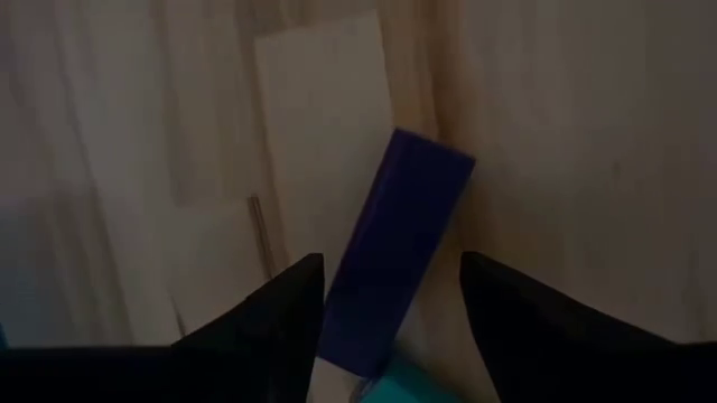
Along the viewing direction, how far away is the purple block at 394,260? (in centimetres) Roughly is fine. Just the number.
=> 11
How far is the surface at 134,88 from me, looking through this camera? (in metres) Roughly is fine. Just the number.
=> 0.13
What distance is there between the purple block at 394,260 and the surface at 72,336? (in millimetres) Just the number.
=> 145
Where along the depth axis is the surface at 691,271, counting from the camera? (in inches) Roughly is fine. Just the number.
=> 4
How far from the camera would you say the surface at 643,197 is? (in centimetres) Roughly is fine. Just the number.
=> 11
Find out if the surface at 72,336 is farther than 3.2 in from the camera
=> Yes
